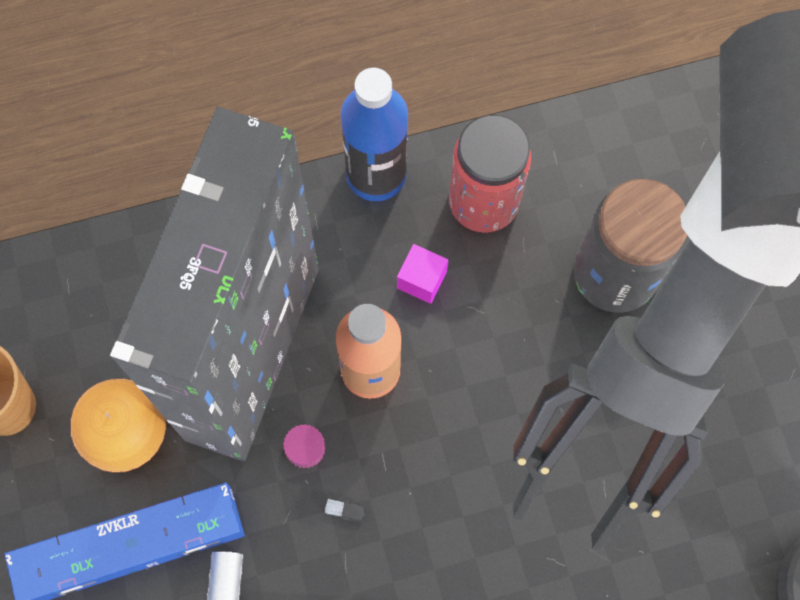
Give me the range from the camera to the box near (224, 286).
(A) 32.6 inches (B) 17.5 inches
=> (A)
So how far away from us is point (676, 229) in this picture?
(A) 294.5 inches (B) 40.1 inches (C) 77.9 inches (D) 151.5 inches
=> (B)
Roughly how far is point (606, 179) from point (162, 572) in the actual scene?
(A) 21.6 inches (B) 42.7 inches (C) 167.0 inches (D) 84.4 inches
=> (A)
